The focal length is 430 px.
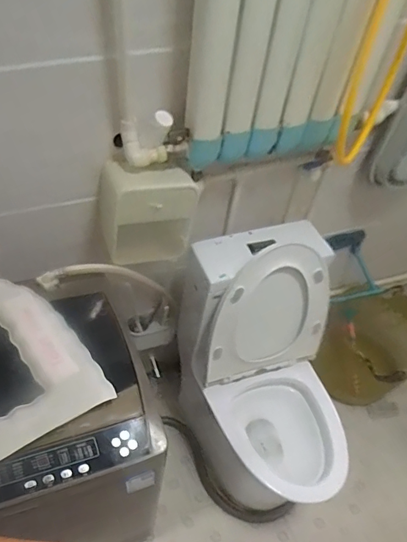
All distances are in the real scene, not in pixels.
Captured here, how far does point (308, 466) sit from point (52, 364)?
2.903 ft

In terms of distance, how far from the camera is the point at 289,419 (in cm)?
133.7

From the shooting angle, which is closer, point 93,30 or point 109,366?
point 93,30

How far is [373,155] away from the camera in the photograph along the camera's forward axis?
135.5cm

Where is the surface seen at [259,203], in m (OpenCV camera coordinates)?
(0.144, -0.160, 1.307)

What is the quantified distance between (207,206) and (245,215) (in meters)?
0.120

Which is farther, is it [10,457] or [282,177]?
[282,177]

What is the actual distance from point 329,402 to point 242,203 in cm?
63.5

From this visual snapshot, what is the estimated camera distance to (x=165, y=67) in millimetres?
974

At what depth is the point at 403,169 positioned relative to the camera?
1.342 metres

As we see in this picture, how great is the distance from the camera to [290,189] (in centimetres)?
128.9

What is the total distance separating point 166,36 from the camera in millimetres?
926

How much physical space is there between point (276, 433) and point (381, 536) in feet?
1.841

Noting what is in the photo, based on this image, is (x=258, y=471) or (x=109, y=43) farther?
(x=258, y=471)

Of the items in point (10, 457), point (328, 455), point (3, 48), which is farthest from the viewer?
point (328, 455)

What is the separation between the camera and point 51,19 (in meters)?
0.847

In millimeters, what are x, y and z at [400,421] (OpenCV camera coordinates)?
(765, 610, 1703)

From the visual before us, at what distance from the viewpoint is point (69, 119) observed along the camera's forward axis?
99.2 cm

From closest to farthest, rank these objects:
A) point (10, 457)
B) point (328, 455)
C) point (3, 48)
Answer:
point (10, 457) < point (3, 48) < point (328, 455)

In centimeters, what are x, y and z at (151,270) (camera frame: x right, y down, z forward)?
(-15.7, 1.4, 128.2)

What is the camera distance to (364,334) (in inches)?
70.19

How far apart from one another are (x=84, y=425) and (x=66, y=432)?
0.036 metres

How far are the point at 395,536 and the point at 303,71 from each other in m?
1.437
